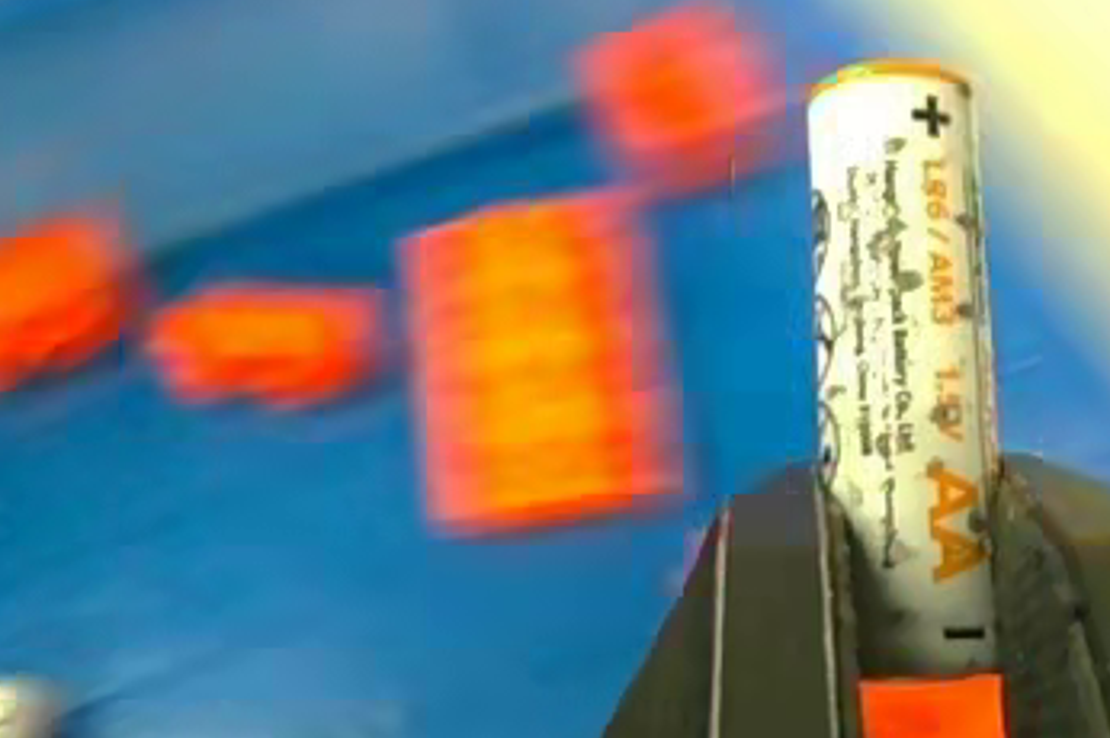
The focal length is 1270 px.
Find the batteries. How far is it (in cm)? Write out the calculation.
Location: (896, 344)
Edges: (894, 62), (916, 668)
Size in the image = √((916 - 894)² + (668 - 62)²) = 606 px
Actual size ≈ 4.6 cm
Distance from the camera = focal length × actual size / size in the image = 1270 × 4.6 / 606 = 9.6 cm
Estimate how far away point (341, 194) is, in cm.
24.6
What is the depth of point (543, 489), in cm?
20.8
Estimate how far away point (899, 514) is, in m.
0.091
